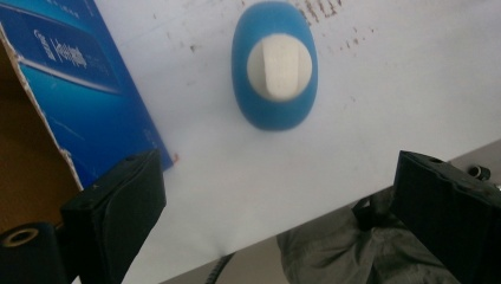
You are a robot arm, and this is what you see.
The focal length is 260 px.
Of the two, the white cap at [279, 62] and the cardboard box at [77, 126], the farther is the cardboard box.
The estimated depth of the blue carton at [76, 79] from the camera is 20 centimetres.
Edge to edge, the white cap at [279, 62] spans 3 centimetres.
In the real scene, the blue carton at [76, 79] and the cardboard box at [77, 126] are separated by 5 centimetres, point to point.
